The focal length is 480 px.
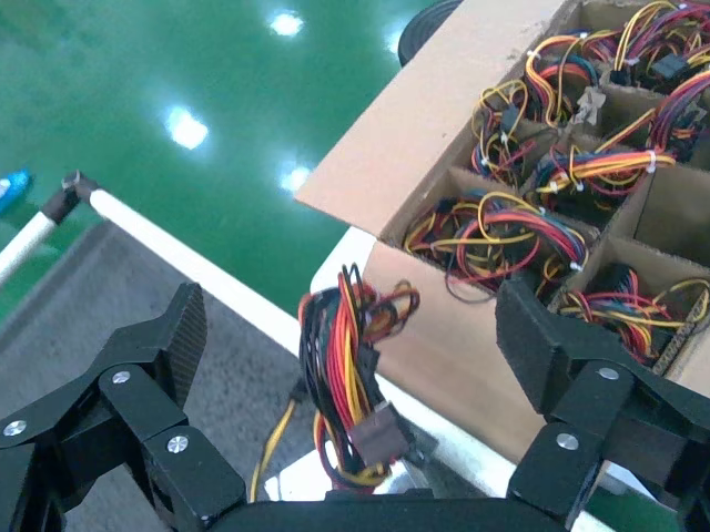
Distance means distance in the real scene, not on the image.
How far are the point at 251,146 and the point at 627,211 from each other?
1.550 meters

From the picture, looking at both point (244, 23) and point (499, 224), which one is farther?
point (244, 23)

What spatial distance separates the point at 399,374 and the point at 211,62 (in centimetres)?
196.7

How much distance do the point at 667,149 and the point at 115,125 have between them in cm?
210.4

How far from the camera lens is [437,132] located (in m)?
0.519

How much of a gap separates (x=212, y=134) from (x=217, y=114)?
0.316 ft

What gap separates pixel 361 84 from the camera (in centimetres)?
177.8

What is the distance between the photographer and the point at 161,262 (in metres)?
0.636

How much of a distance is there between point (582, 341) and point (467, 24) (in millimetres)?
571

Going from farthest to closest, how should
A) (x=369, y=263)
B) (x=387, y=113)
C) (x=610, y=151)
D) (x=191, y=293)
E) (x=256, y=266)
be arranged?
(x=256, y=266), (x=387, y=113), (x=369, y=263), (x=610, y=151), (x=191, y=293)

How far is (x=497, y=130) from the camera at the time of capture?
521mm

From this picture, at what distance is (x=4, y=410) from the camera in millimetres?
588

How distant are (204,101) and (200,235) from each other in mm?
627

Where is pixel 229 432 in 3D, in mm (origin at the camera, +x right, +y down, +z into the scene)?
(-132, 174, 492)

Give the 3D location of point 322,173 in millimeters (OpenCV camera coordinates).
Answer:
(-38, -105, 547)

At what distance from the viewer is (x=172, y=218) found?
1743 millimetres

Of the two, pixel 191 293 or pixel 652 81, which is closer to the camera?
pixel 191 293

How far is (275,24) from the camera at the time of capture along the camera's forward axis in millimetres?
2030

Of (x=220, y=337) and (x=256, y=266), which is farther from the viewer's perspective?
(x=256, y=266)

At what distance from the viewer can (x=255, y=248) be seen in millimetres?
1629

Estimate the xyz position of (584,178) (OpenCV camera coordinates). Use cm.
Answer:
(19.4, -7.4, 42.5)

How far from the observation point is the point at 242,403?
50.2 centimetres

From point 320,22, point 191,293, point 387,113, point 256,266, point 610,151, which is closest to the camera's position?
point 191,293
